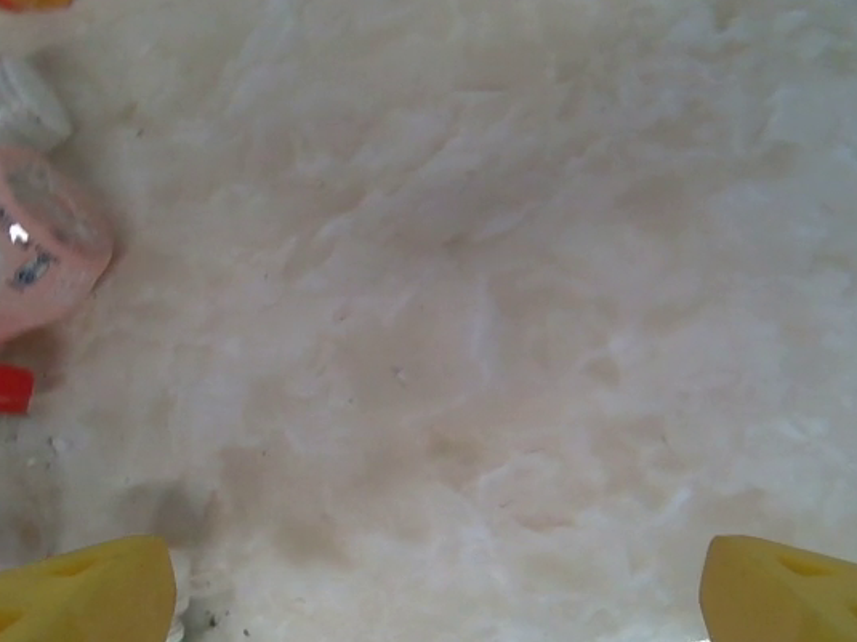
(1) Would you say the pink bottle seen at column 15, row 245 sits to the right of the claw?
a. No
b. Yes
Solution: a.
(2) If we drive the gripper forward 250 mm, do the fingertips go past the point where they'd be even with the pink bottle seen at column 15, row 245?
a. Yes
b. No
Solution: a.
